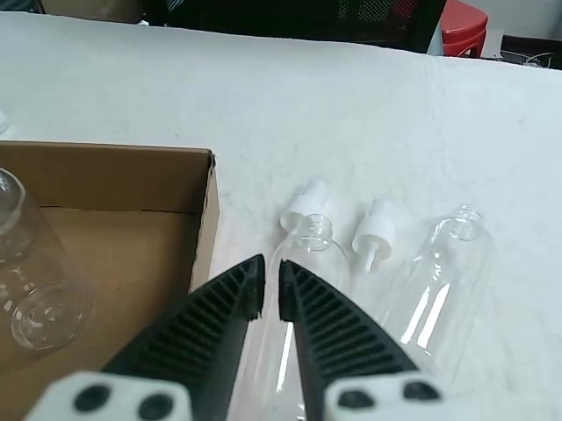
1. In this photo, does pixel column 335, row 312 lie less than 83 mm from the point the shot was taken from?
No.
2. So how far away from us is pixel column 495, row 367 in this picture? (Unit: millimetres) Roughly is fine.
About 222 mm.
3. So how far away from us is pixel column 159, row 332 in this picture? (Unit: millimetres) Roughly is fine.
About 96 mm.
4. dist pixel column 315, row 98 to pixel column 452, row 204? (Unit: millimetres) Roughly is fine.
About 172 mm.
